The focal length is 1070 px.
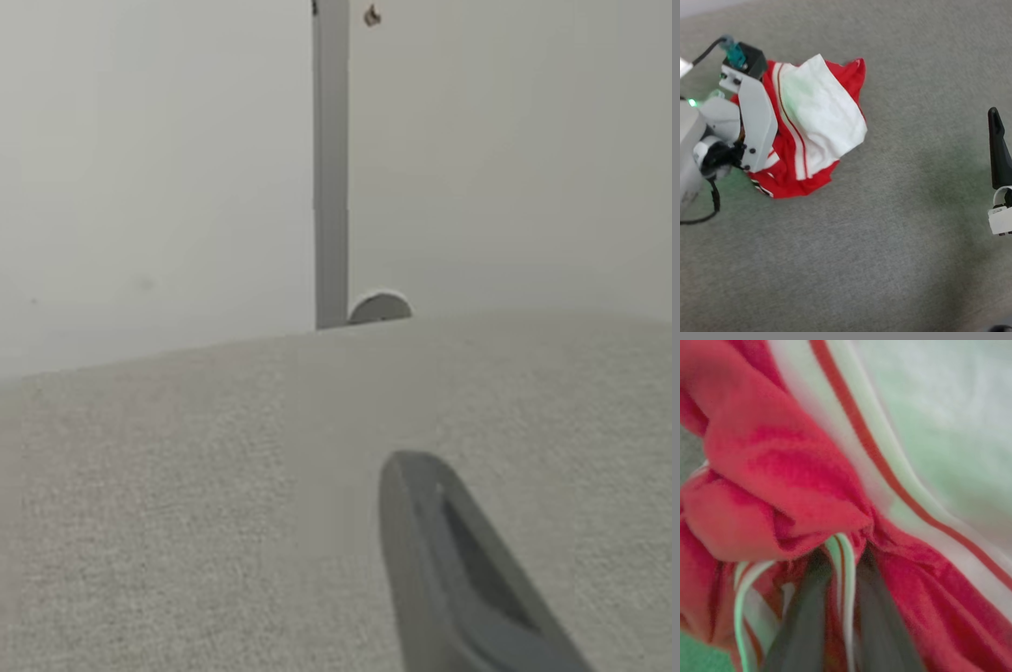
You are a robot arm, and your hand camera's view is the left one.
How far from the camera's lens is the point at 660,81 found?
67.3cm

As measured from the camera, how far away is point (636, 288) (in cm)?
73.8

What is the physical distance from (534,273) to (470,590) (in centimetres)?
62.7

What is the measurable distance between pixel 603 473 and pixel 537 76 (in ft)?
1.140

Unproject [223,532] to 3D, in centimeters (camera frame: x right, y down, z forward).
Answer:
(-3.5, 6.0, 32.4)

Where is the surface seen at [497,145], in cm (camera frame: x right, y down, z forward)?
(9.4, -11.4, 65.7)

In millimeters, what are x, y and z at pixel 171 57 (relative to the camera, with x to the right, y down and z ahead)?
(-82, -140, 524)

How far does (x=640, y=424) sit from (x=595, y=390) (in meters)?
0.026

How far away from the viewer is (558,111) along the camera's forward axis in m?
0.659

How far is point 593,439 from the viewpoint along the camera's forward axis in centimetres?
37.8

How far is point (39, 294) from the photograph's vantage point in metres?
0.556

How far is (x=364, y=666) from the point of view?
28.0 centimetres

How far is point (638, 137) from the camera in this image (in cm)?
68.6

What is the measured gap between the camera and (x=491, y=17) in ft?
2.028

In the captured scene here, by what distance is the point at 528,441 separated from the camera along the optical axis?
1.224 ft
